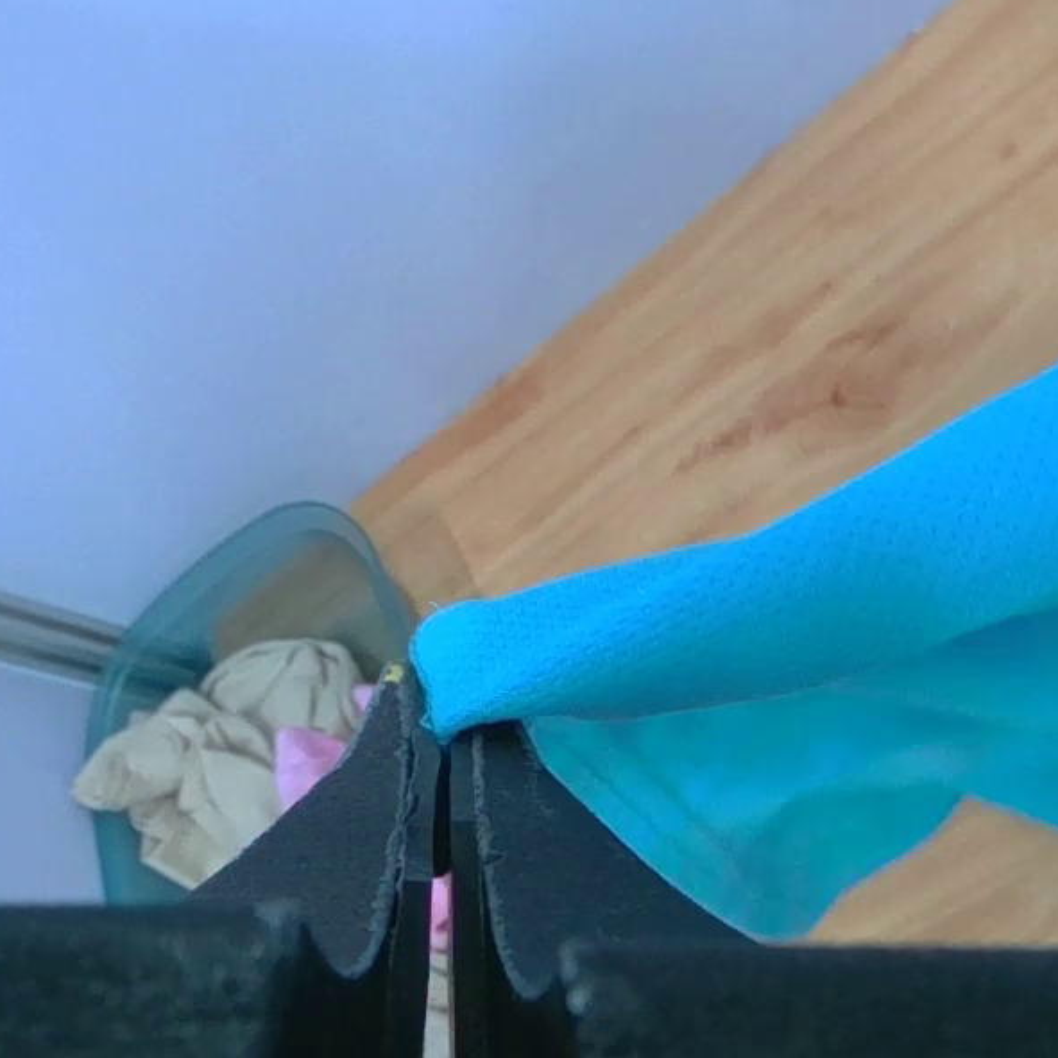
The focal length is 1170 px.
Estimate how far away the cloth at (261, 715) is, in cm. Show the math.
Real span ≈ 16.6 cm
Edge pixels: (135, 828), (340, 646)
Span in pixels = √((340 − 135)² + (828 − 646)²) = 274 px
Depth = focal length × real span ÷ span in pixels = 1170 × 16.6 ÷ 274 = 70.9 cm
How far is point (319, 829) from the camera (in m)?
0.088
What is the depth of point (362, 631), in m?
0.707
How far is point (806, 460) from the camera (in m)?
0.580
